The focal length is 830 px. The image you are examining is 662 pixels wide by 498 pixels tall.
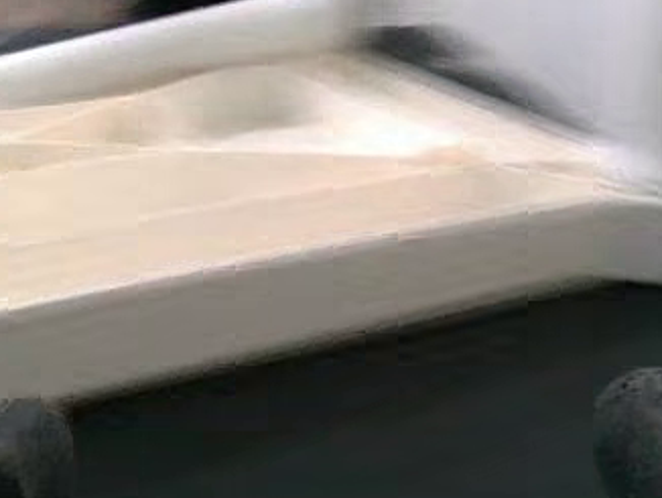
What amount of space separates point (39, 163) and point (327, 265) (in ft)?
0.522

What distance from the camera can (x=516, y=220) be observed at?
12.60 inches

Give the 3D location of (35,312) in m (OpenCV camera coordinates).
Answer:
(-0.092, 0.020, 0.249)

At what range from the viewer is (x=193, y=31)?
489mm

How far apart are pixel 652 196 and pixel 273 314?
0.535 feet

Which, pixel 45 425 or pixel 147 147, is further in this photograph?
pixel 147 147

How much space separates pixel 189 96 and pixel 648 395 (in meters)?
0.412

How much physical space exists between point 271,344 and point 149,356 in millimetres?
44

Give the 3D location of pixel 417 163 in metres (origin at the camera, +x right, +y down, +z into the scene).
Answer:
(0.038, -0.038, 0.379)

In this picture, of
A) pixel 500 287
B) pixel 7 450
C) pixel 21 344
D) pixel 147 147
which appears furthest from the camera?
pixel 147 147

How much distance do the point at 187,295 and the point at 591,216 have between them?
0.165m

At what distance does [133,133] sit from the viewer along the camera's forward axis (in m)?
0.431

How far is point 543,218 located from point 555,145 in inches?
3.29

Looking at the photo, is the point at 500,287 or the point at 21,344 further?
the point at 500,287

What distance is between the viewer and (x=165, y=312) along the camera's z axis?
269mm

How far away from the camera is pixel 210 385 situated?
27.9 centimetres

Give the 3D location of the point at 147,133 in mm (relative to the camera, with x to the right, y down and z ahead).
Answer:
(-97, -61, 434)

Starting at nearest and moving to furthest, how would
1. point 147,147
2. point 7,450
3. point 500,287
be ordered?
1. point 7,450
2. point 500,287
3. point 147,147

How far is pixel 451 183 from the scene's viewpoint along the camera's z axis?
0.350m

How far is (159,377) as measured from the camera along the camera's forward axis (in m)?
0.274

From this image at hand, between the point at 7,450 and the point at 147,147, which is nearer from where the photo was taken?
the point at 7,450

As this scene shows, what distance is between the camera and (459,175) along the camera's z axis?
356 millimetres

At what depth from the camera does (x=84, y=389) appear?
26.2 cm
